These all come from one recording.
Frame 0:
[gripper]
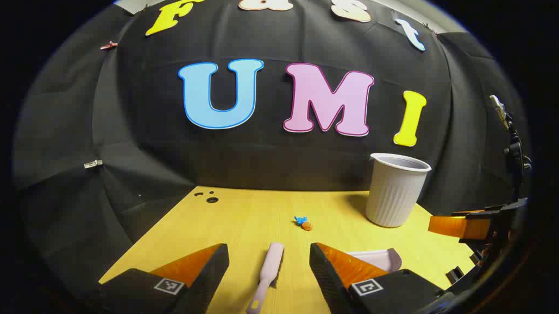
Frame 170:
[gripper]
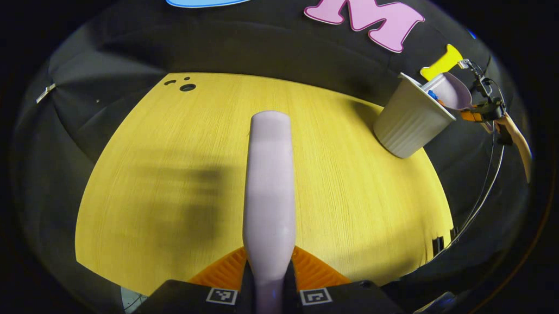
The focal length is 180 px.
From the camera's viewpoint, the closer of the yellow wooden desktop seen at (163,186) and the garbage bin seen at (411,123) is the yellow wooden desktop.
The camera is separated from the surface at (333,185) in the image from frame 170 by 0.344 m.
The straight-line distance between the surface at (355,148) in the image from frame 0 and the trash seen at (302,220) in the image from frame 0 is 0.418 m.
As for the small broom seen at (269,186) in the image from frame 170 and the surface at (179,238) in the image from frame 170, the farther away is the surface at (179,238) in the image from frame 170.
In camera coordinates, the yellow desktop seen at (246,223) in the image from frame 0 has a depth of 0.530 m.
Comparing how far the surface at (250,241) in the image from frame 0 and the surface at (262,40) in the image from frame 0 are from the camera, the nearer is the surface at (250,241) in the image from frame 0.
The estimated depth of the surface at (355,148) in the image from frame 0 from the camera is 0.705 m.
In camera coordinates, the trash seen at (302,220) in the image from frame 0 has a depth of 0.536 m.
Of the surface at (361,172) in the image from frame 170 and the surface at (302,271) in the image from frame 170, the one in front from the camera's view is the surface at (302,271) in the image from frame 170.
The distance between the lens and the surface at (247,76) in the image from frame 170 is 0.566 m.
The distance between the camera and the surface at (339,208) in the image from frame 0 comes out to 0.637 m.
